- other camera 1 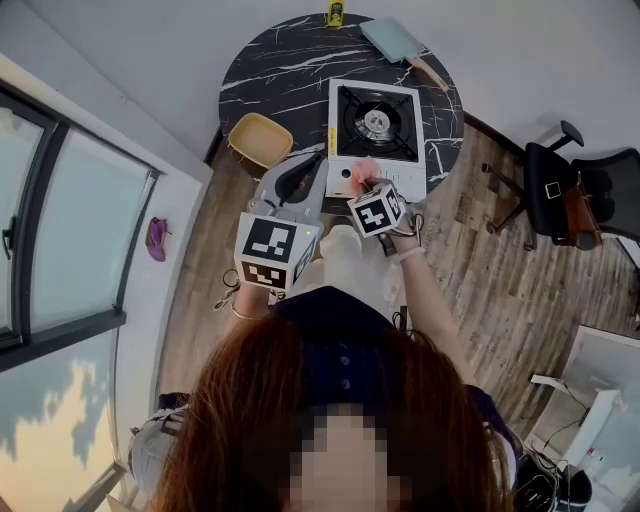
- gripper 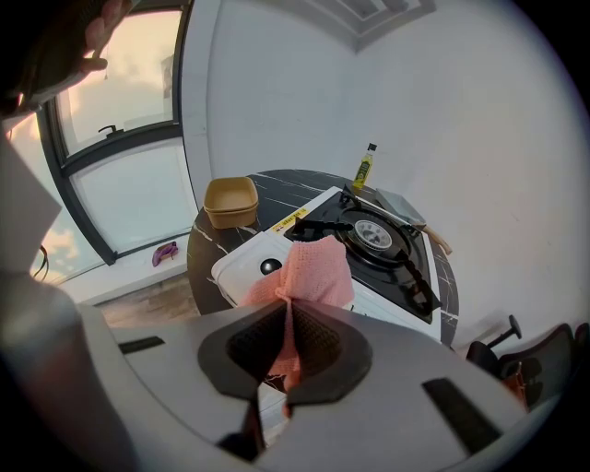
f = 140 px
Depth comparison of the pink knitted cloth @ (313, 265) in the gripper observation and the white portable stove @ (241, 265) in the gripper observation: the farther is the white portable stove.
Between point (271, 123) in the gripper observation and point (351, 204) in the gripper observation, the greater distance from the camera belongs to point (271, 123) in the gripper observation.
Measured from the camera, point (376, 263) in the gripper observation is 16.3 centimetres away.
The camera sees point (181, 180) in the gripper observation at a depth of 81.5 centimetres.
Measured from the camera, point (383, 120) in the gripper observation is 65.4 centimetres away.
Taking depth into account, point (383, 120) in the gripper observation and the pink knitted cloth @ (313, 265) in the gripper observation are 108.1 centimetres apart.
